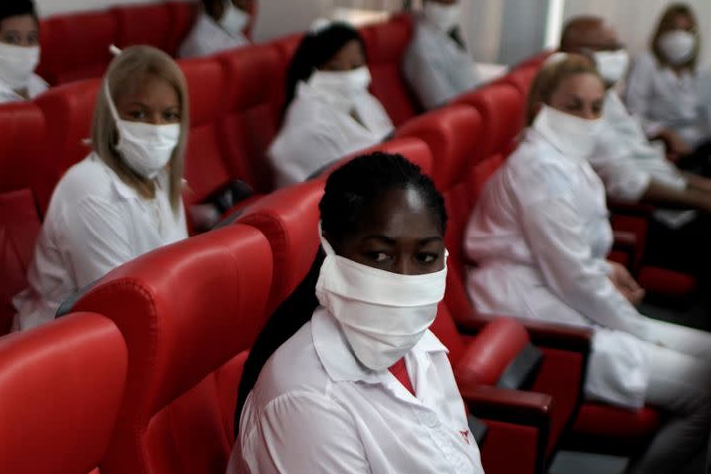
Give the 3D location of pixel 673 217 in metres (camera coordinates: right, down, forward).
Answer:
(1.45, -0.09, 4.95)

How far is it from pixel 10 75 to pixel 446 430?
3.00 m

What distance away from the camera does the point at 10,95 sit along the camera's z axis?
4175 mm

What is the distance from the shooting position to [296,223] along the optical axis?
2.07 metres

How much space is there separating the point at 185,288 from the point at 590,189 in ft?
6.92

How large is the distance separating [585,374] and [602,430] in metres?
0.22

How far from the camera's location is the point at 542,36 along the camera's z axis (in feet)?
27.6

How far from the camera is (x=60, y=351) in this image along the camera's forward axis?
4.41ft

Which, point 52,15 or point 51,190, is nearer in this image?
point 51,190

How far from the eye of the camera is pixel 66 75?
18.3 ft

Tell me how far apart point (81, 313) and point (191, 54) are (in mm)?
5076

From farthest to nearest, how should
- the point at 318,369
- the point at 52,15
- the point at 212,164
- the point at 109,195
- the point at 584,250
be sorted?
1. the point at 52,15
2. the point at 212,164
3. the point at 584,250
4. the point at 109,195
5. the point at 318,369

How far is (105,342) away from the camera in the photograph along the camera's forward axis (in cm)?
143

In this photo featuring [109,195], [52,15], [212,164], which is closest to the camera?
[109,195]

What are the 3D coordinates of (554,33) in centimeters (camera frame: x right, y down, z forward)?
(154, -158, 840)

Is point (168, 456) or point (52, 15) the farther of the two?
point (52, 15)

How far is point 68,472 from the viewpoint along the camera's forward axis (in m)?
1.45

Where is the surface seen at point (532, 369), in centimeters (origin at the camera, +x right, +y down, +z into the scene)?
(46, 34, 281)

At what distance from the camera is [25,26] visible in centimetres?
432

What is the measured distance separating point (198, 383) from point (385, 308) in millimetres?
414

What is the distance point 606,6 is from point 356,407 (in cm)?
693

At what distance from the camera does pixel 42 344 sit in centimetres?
133

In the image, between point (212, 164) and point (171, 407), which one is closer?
point (171, 407)
